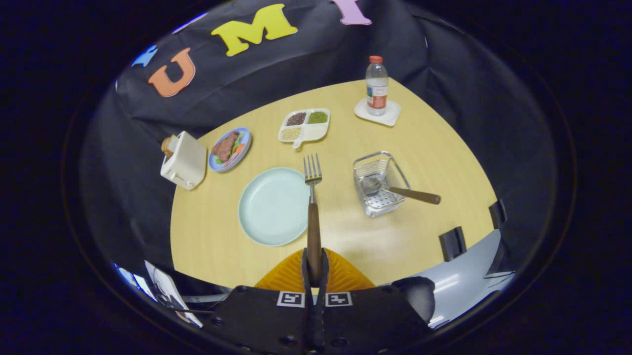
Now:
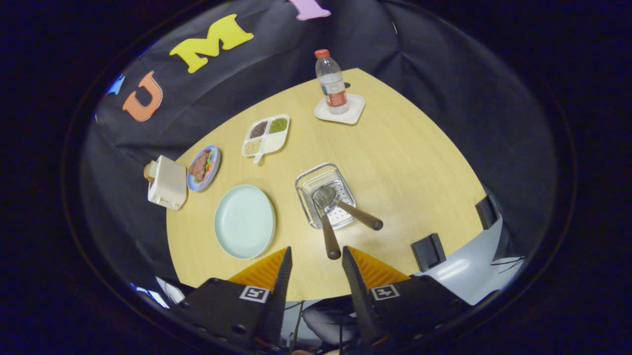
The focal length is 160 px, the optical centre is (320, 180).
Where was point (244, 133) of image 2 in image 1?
[280, 120]
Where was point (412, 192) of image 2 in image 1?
[440, 189]
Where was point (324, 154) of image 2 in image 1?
[364, 148]
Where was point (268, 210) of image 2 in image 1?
[307, 195]
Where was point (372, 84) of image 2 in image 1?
[405, 93]
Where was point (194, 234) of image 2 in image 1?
[206, 217]
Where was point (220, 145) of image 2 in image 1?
[251, 129]
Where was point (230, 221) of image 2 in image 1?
[257, 204]
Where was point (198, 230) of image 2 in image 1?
[213, 212]
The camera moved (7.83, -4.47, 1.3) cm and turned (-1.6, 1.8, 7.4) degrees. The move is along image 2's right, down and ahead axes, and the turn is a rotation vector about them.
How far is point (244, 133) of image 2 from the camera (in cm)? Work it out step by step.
Match in image 1: (280, 120)
Lens distortion: too large to triangulate
Depth by eye ≈ 51.7 cm
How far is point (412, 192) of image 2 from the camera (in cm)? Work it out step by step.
Match in image 1: (440, 189)
Lens distortion: too large to triangulate
Depth by eye ≈ 26.9 cm
